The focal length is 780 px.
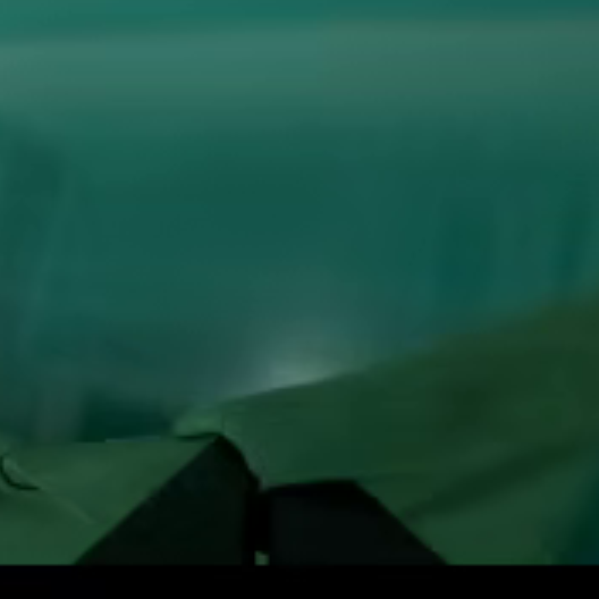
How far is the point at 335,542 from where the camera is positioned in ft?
0.351

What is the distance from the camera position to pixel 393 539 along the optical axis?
4.30 inches

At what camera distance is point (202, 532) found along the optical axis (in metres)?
0.110

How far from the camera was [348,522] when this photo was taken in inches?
4.48

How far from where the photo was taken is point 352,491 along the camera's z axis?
12.5 centimetres

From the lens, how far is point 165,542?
106mm
